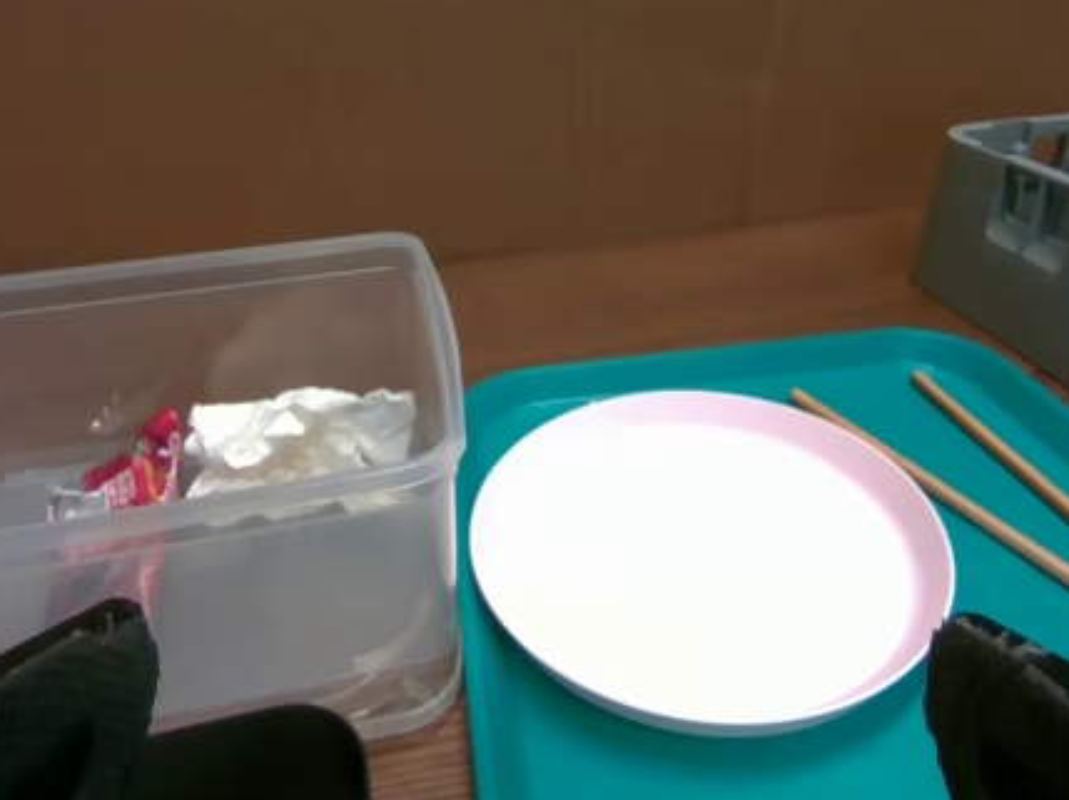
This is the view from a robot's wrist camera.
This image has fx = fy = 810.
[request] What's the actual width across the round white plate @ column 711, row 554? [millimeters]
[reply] I'd say 184 millimeters.
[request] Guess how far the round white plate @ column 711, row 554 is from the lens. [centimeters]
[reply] Roughly 33.5 centimeters.
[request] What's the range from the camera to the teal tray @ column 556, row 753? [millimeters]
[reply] Roughly 265 millimeters from the viewpoint.
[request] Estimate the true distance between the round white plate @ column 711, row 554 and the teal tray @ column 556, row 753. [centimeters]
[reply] Approximately 10.7 centimeters.
